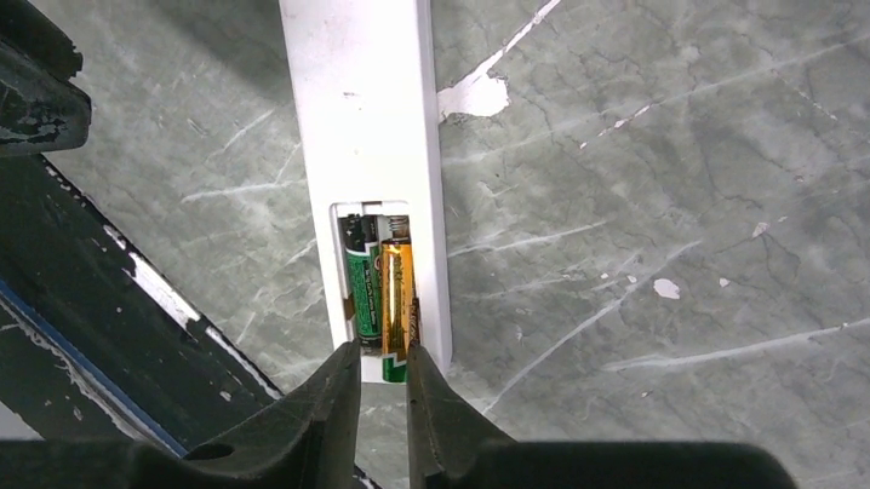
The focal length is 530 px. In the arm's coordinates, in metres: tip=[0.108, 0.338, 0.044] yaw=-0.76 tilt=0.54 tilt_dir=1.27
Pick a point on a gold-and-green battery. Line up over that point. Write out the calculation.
Gold-and-green battery: pixel (398, 259)
Going straight down, the gripper lands at: (391, 337)
Gap right in the picture ≈ 0.001 m
Gap up in the picture ≈ 0.023 m
Picture right, in the arm's axes = (cos(yaw), sin(yaw)) = (cos(-0.76), sin(-0.76)) = (0.725, -0.689)
Picture up, in the arm's axes = (-sin(yaw), cos(yaw)) = (0.689, 0.725)
Move = gap right · picture right + gap up · picture up = 0.001 · (0.725, -0.689) + 0.023 · (0.689, 0.725) = (0.017, 0.016) m
New position = tip + move = (0.108, 0.338) + (0.017, 0.016) = (0.125, 0.354) m
Distance to move = √(0.017² + 0.016²) = 0.023 m
Lined up before the move (within 0.02 m)? 0.023 ≥ 0.02, so no
